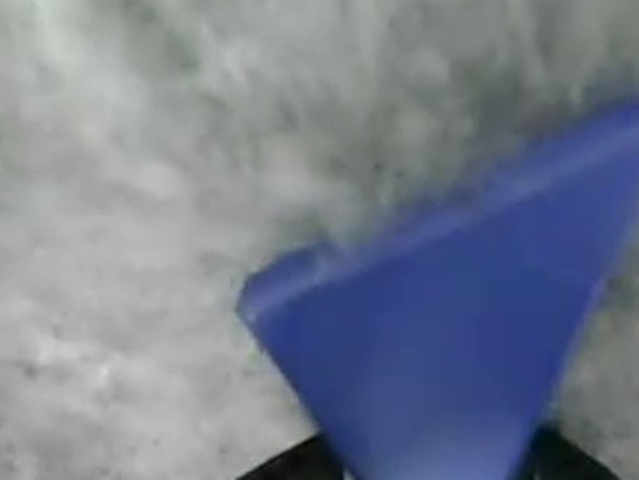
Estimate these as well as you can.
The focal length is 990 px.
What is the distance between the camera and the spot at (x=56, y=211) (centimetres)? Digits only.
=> 11.5
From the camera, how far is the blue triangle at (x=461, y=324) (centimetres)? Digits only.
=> 11.3
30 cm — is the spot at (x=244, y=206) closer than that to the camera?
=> yes
